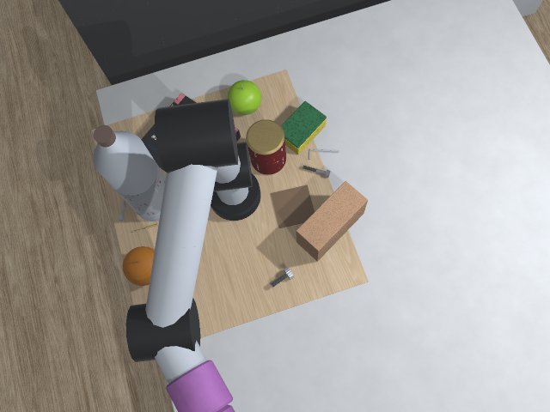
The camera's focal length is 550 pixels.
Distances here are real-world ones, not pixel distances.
Operator: Find the distance between the spot at x=126, y=200 and the spot at x=315, y=251. Tell me briefly.
Robot: approx 14.2 inches
Operator: what is distance of the bottle seen at x=130, y=170 to the camera
Tell me briefly.
Robot: I'd say 35.2 inches.
Operator: How far back from the lens is the box seen at x=331, y=221? Tell me briefly.
Robot: Its depth is about 39.8 inches.
Operator: How far off is the sponge seen at x=302, y=127 from whoever took this picture? Tell me briefly.
Robot: Around 44.3 inches.
Operator: Which is the more faraway one, the spot at x=327, y=233 or the spot at x=171, y=88? Tell me briefly.
Robot: The spot at x=171, y=88 is further away.
Operator: Give me the range from the camera to the tile seen at x=292, y=206. Tell me briefly.
Robot: Approximately 43.8 inches.
